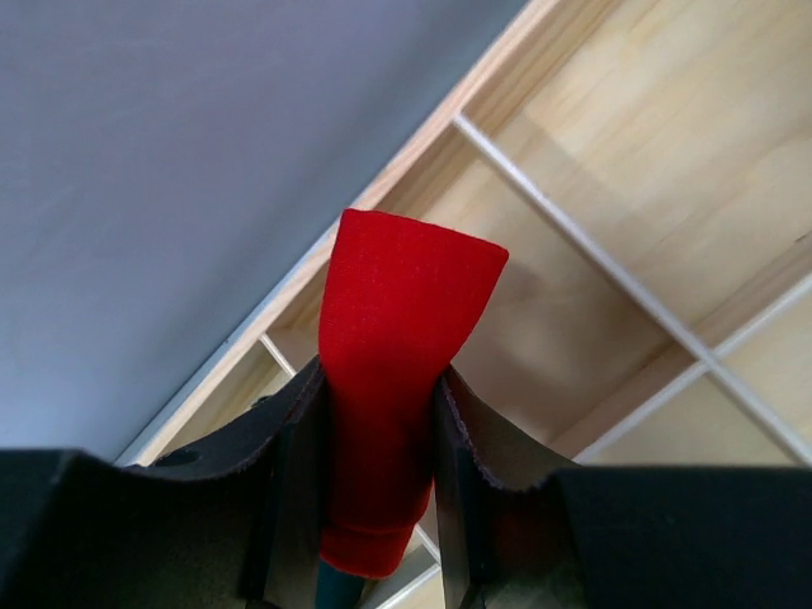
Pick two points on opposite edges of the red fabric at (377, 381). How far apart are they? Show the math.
Real size ≈ 8.6 cm
Edge pixels: (322, 551), (428, 225)
Size in pixels = sqrt((428 - 322)^2 + (551 - 225)^2) = 343 px
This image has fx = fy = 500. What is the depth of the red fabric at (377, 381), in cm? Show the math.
Depth = focal length * real size / size in pixels = 500 * 8.6 / 343 = 12.5 cm
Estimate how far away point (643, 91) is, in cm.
18.2
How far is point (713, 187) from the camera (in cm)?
17.6
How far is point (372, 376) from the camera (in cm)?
12.0
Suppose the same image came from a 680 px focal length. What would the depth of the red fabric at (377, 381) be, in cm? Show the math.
Depth = focal length * real size / size in pixels = 680 * 8.6 / 343 = 17.0 cm
